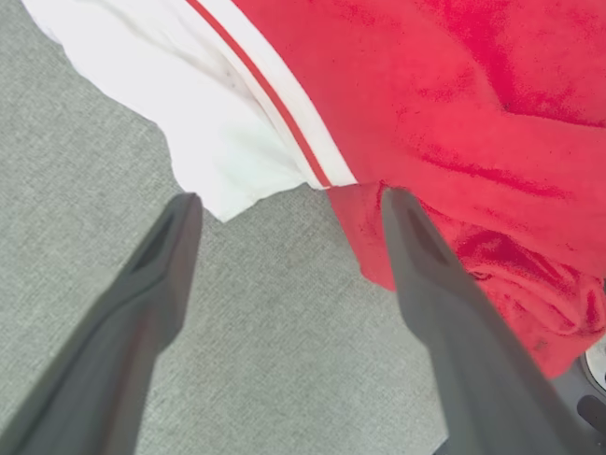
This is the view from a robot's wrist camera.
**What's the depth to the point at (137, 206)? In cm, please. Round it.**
21 cm

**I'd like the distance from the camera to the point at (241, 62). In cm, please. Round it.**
19 cm

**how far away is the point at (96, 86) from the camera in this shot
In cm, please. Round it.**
20 cm

